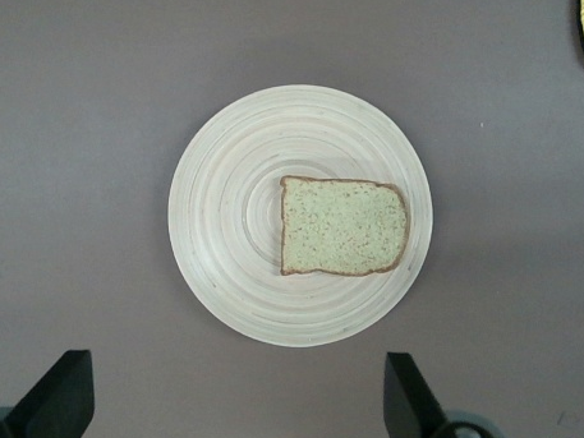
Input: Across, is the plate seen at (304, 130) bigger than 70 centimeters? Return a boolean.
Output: false
